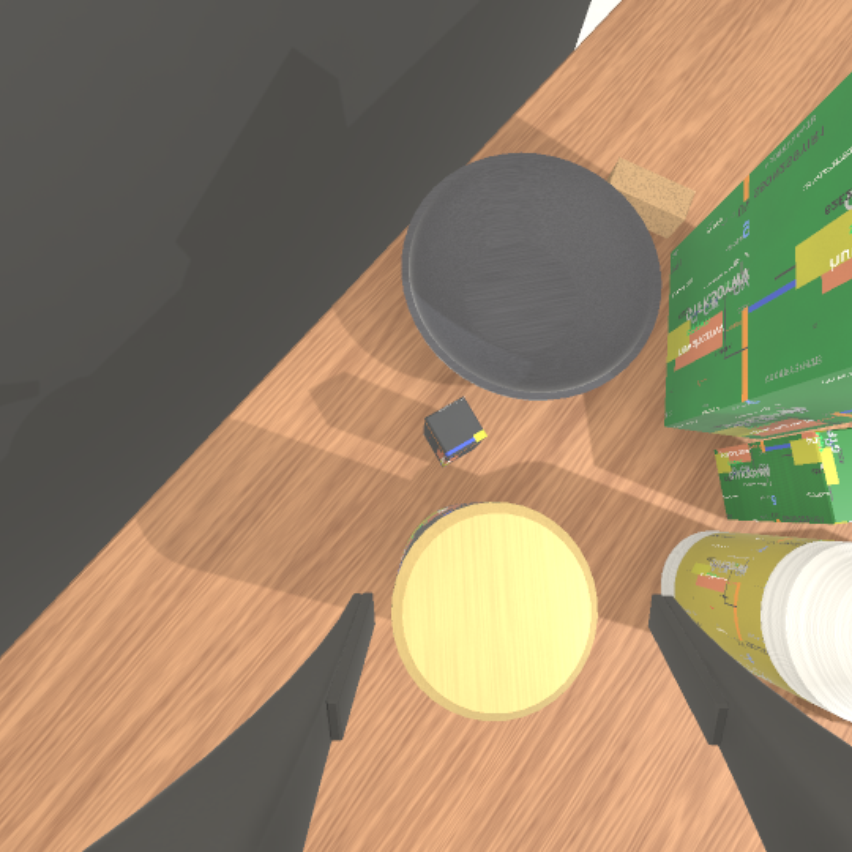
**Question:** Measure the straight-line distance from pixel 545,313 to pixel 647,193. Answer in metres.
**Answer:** 0.100

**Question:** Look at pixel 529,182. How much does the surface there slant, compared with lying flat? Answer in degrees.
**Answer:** 52

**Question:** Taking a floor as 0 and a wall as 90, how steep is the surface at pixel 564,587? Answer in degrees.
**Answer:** 0

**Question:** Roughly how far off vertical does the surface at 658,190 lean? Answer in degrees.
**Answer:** 90

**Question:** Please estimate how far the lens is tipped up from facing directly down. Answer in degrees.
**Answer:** 10

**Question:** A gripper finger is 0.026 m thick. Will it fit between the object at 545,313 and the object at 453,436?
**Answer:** no

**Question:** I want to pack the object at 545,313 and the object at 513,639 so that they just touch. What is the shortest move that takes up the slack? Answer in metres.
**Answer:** 0.058

